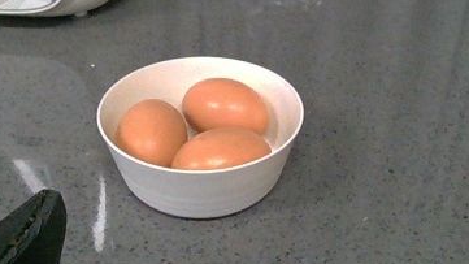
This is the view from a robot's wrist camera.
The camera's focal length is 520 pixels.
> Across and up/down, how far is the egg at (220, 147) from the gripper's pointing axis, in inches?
Shift 0.4 inches left and 3.7 inches down.
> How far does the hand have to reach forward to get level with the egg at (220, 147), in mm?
Around 146 millimetres forward.
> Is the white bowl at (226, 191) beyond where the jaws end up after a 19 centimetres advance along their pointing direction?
nope
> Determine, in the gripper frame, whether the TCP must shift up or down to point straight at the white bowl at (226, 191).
Move the gripper down.
